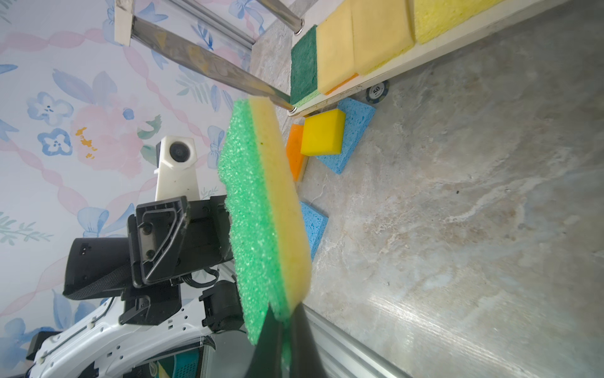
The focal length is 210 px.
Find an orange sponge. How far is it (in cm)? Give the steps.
Pixel: (299, 160)
Opposite edges: (292, 125), (300, 181)
Apparent size = √((300 − 292)² + (181 − 125)²) = 57 px
True size ≈ 12.8 cm
Distance = focal length × true size ÷ apparent size = 210 × 12.8 ÷ 57 = 47.2 cm
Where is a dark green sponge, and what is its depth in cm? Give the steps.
Pixel: (303, 79)
Opposite edges: (303, 98), (304, 35)
Apparent size = √((304 − 303)² + (98 − 35)²) = 63 px
True size ≈ 11.8 cm
Distance = focal length × true size ÷ apparent size = 210 × 11.8 ÷ 63 = 39.3 cm
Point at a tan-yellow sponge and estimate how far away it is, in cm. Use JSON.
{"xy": [334, 30], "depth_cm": 33.3}
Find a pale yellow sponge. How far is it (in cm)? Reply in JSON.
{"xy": [382, 37], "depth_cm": 26.8}
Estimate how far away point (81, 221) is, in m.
0.543
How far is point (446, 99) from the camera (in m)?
0.279
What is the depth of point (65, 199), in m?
0.521
